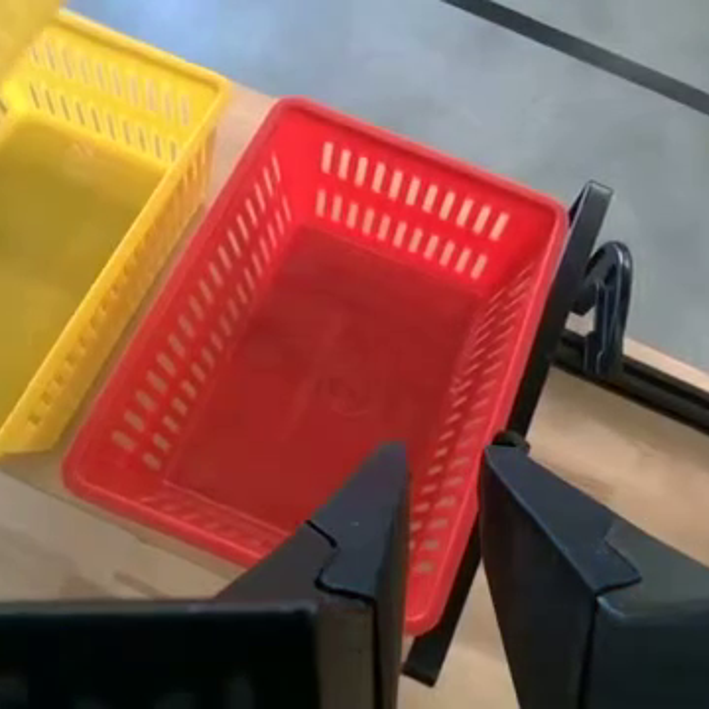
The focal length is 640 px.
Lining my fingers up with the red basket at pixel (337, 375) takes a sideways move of 1.2 in left.
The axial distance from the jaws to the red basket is 5.5 in.
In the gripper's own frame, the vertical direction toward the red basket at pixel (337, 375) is down.
